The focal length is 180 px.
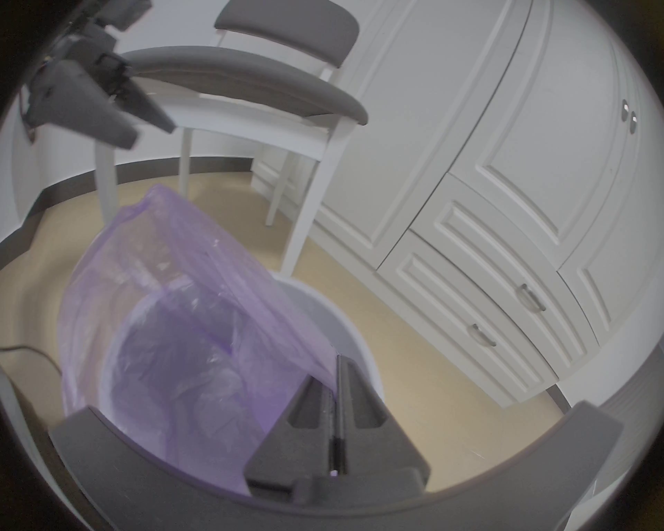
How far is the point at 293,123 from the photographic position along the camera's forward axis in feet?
0.608

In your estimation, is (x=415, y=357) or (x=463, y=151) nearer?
(x=463, y=151)

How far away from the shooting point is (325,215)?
633 millimetres

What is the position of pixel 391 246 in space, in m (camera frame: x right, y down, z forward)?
(0.181, -0.060, 0.530)

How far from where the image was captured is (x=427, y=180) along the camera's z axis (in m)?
0.408

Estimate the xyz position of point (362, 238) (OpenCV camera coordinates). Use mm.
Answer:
(100, -92, 582)

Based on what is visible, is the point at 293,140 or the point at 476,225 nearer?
the point at 293,140

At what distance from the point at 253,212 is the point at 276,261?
11.60 inches

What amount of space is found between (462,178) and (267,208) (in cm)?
74.2

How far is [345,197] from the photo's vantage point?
568mm

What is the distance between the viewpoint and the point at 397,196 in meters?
0.469

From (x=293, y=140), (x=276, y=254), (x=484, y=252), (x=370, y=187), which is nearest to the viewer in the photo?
(x=293, y=140)

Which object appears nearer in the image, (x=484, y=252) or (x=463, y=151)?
(x=463, y=151)

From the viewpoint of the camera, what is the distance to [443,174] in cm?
37.9

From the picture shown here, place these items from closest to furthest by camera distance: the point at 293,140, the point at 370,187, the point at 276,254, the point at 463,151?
1. the point at 293,140
2. the point at 463,151
3. the point at 370,187
4. the point at 276,254

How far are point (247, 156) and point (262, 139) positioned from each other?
0.978m

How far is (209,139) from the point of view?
0.679 m

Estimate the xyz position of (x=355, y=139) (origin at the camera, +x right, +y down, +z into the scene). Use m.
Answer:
(0.072, -0.390, 0.479)

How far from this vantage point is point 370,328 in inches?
20.05

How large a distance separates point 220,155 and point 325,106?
3.177 feet

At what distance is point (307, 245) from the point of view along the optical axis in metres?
0.682

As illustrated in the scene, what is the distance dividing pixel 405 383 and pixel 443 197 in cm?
49.8

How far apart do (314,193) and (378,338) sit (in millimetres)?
429
